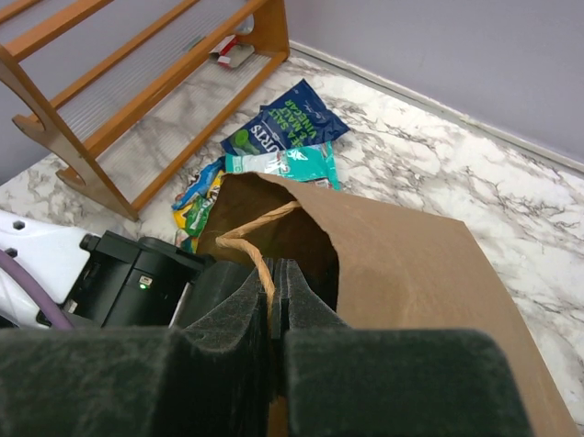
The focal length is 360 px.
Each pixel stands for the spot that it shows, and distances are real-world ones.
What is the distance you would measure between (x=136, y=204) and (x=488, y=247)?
0.532 metres

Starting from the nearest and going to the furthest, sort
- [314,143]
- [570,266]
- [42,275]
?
1. [42,275]
2. [570,266]
3. [314,143]

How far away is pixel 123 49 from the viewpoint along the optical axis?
594mm

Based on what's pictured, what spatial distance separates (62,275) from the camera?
0.204 metres

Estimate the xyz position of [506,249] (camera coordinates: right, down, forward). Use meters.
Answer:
(0.295, 0.042, 0.492)

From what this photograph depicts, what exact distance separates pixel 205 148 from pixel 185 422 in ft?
2.198

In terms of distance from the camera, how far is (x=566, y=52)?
487 mm

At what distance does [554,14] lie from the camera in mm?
469

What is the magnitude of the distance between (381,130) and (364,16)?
22.1 cm

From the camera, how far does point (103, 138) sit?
1.562 feet

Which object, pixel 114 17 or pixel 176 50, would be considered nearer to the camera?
pixel 176 50

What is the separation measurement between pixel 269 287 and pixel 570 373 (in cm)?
45.9

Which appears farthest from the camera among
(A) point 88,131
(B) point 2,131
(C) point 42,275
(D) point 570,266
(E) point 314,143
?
(B) point 2,131

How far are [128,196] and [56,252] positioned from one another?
1.442 feet

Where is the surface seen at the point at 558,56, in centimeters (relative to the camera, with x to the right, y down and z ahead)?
(37.0, -22.5, 49.6)

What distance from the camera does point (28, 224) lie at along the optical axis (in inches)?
8.21

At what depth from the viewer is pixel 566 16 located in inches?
18.21

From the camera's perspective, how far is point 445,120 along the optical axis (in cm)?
64.4

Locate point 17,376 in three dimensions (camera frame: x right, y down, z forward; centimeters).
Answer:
(-2.4, 1.4, 3.1)

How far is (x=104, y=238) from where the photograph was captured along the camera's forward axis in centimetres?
22.3

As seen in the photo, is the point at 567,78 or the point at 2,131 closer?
the point at 567,78

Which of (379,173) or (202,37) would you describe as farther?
(202,37)

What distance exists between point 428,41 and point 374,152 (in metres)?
0.212
